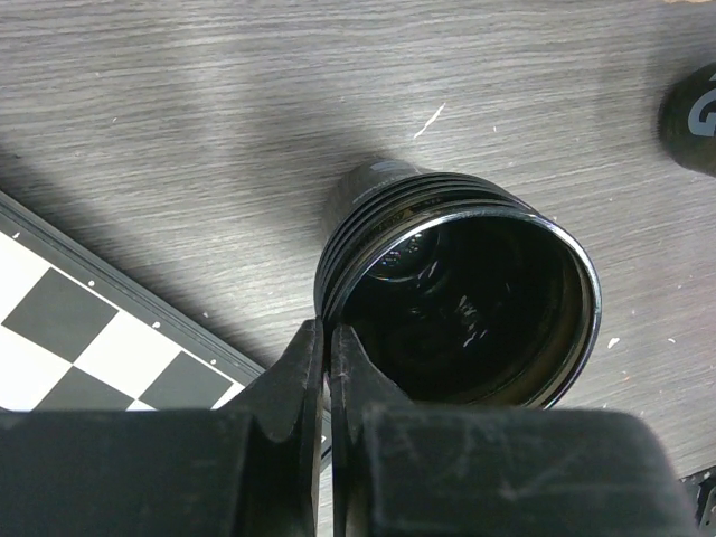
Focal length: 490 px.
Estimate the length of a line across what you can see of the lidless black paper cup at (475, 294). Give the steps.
Actual size: about 9.3 cm
Edges: (320, 261), (598, 321)
Apparent size = sqrt((598 - 320)^2 + (321 - 261)^2) = 284 px
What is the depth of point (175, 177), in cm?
23.1
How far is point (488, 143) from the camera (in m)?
0.28
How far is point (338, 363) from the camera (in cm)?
10.5
